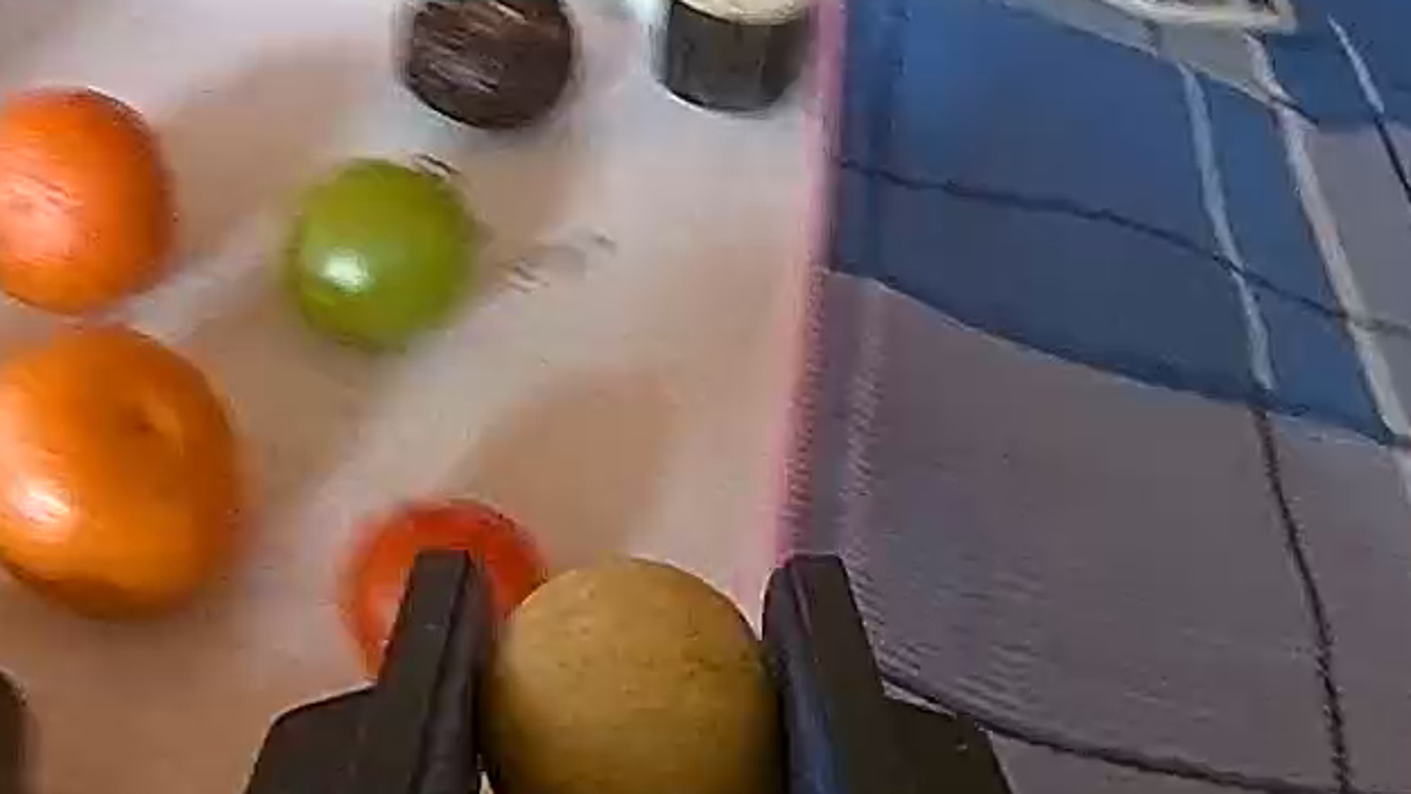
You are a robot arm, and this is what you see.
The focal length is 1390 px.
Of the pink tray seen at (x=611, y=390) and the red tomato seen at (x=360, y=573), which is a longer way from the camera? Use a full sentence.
Of the pink tray seen at (x=611, y=390) and the red tomato seen at (x=360, y=573), the more remote from the camera is the pink tray.

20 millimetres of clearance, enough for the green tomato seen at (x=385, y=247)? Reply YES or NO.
NO

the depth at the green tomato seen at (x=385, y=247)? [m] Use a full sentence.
The range from the camera to the green tomato seen at (x=385, y=247) is 0.228 metres.

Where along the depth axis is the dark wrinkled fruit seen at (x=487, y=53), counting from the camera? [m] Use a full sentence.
The distance between the lens and the dark wrinkled fruit seen at (x=487, y=53) is 0.294 metres.

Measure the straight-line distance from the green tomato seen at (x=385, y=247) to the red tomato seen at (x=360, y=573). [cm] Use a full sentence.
The actual distance between the green tomato seen at (x=385, y=247) and the red tomato seen at (x=360, y=573) is close to 6.5 centimetres.

